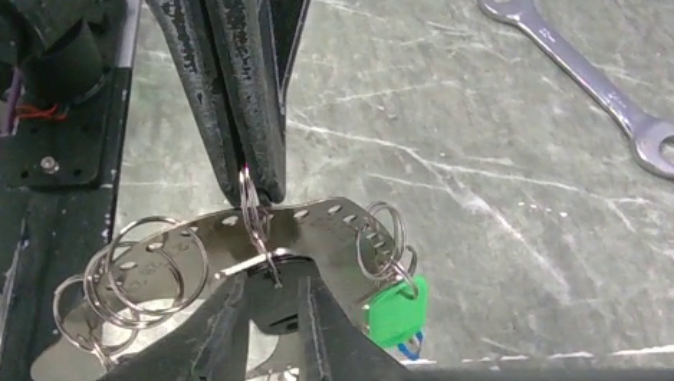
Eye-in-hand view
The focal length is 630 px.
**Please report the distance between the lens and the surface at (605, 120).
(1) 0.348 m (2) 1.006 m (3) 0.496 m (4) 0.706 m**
(3)

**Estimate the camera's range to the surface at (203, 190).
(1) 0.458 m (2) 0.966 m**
(1)

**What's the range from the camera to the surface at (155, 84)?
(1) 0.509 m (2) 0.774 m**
(1)

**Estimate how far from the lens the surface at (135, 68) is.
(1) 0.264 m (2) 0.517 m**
(2)

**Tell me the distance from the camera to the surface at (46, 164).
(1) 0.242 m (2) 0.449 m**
(2)

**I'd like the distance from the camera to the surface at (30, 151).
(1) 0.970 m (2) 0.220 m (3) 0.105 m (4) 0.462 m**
(4)

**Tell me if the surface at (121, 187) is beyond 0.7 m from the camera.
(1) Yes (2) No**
(2)

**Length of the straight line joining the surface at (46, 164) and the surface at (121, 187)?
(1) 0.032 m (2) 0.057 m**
(2)

